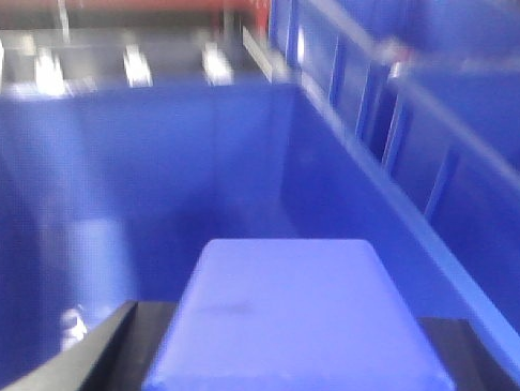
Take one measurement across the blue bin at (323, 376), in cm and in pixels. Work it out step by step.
Physical span: about 4.1 cm
Opposite edges: (148, 376), (446, 376)
Span in the image = 446 - 148 = 298 px
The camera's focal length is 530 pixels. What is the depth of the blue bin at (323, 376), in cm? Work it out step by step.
Distance = focal length * physical span / span in the image = 530 * 4.1 / 298 = 7.3 cm
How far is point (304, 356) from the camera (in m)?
0.08
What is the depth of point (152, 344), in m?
0.10
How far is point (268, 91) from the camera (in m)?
0.59
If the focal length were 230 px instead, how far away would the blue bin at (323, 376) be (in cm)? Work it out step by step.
Distance = focal length * physical span / span in the image = 230 * 4.1 / 298 = 3.2 cm
